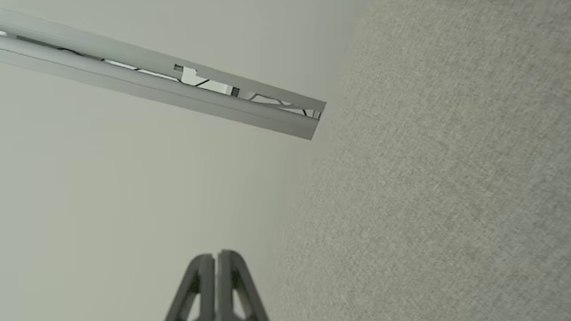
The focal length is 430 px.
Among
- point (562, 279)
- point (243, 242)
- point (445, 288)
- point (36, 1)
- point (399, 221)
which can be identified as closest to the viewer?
point (562, 279)

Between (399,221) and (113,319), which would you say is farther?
(113,319)

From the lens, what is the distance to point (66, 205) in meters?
0.712

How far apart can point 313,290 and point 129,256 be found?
0.560m

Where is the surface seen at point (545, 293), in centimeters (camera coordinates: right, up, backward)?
(8.9, -4.6, -15.8)

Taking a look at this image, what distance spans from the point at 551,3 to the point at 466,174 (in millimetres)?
73

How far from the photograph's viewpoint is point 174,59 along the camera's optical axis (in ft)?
2.238

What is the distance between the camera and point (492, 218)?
189 mm

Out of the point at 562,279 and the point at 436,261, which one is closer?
the point at 562,279

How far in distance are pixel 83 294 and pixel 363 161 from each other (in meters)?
0.699

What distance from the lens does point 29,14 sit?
618 millimetres

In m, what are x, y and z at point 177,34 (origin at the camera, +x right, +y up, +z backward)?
(-0.166, 0.191, -0.671)

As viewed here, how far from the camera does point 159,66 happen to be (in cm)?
68.1

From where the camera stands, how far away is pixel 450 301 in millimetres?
192

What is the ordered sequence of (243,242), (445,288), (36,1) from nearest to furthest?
(445,288), (36,1), (243,242)

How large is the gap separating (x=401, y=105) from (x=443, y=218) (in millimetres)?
91

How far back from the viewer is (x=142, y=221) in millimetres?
751

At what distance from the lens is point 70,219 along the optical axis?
2.367 ft

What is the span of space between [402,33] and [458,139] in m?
0.115

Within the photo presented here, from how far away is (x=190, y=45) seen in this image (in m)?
0.680

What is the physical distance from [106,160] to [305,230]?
0.470m

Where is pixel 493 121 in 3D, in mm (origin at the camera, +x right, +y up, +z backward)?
(88, 15, -206)

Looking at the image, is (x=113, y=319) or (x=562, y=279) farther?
(x=113, y=319)
